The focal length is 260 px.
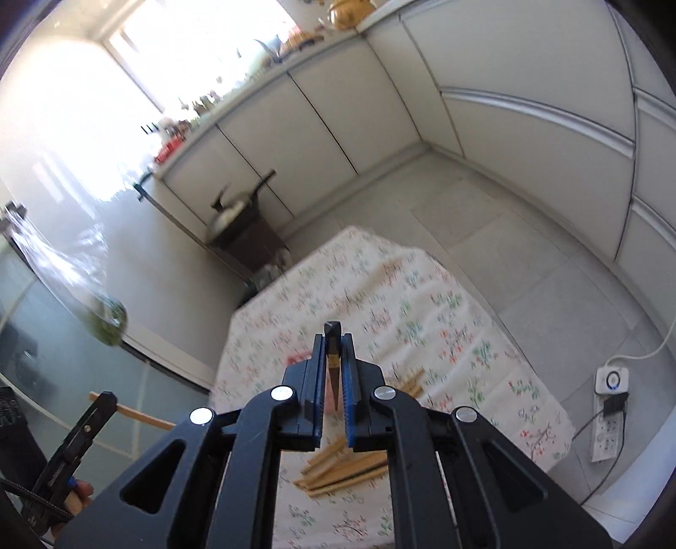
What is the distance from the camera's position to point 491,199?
0.81m

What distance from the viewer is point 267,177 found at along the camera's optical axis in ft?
2.88

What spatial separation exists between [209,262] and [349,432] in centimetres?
124.5

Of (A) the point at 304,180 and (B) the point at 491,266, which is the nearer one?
(B) the point at 491,266

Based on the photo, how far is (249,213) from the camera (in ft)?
3.34

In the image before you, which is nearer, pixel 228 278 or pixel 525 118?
pixel 525 118

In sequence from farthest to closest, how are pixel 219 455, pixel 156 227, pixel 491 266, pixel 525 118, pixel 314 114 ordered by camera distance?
pixel 314 114
pixel 156 227
pixel 491 266
pixel 525 118
pixel 219 455

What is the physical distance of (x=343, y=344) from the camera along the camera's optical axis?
0.12 metres

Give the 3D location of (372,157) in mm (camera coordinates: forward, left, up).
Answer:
(1232, -201, 629)

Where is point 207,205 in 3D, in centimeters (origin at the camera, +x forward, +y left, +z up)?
(119.7, 65.3, 38.0)

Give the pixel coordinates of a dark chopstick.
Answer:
(333,368)

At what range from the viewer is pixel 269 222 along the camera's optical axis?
1348 millimetres

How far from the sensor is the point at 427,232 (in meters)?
0.90

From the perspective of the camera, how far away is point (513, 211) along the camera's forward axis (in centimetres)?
72.2

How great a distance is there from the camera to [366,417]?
74mm

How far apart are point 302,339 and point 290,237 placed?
1003mm

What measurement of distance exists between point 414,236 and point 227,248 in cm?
78.6

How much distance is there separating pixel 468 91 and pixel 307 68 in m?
0.72
